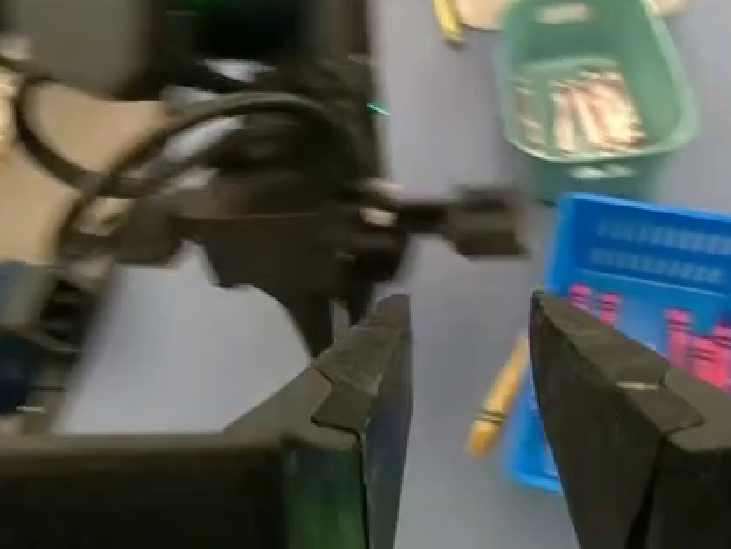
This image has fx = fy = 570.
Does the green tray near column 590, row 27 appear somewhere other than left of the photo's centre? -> yes
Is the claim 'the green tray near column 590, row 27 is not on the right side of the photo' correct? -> no
